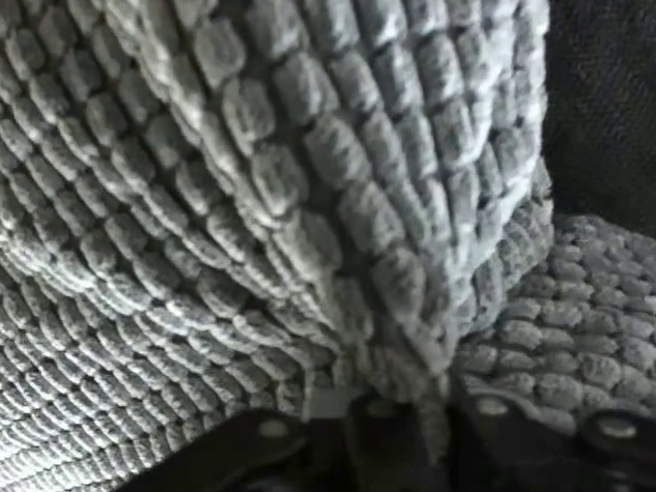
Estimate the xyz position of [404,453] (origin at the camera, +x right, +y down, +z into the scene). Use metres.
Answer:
(0.011, 0.030, 0.111)

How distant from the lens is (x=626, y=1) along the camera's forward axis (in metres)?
0.305

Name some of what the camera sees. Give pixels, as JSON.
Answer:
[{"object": "fabric", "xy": [51, 230]}]

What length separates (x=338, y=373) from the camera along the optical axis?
0.152 m

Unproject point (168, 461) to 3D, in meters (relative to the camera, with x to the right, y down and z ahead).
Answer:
(-0.023, 0.032, 0.108)

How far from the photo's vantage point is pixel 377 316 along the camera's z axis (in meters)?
0.135

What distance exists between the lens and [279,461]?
0.366 ft

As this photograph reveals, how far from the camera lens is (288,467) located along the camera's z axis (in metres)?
0.114

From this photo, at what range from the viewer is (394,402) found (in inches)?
5.19

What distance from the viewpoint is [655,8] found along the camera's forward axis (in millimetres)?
305

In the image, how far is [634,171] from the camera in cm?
35.6
